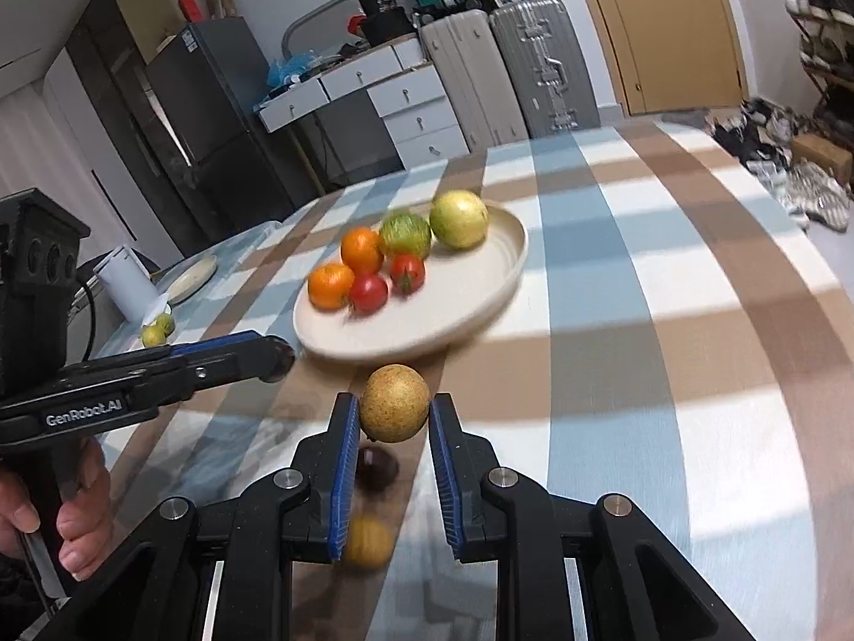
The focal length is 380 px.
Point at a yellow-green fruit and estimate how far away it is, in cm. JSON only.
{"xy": [396, 398], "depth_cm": 11.7}
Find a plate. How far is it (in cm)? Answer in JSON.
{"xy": [197, 275], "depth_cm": 94.2}
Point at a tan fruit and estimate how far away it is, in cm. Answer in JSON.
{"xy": [369, 546], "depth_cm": 13.7}
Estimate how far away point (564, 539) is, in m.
0.061
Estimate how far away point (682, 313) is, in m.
0.177
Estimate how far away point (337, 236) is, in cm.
49.1
